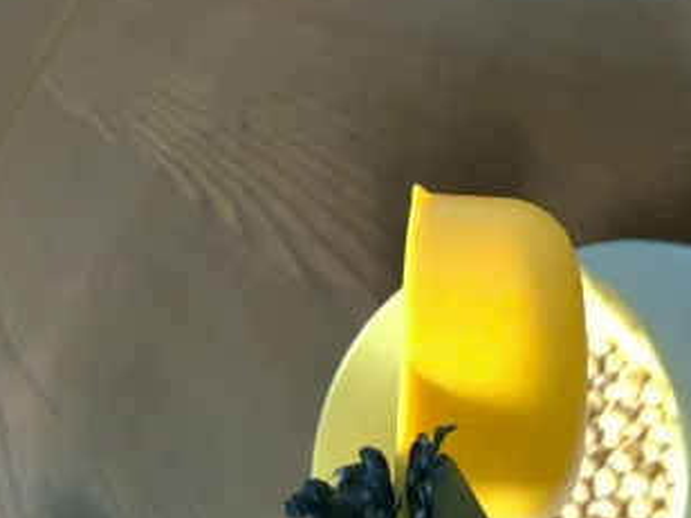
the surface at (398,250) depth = 35.9 cm
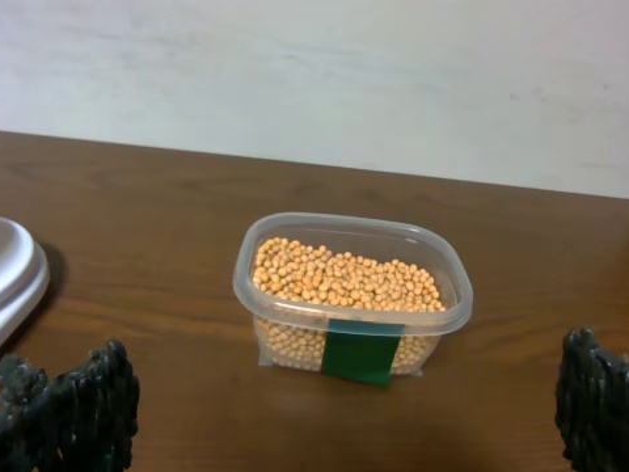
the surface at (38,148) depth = 56.6 cm
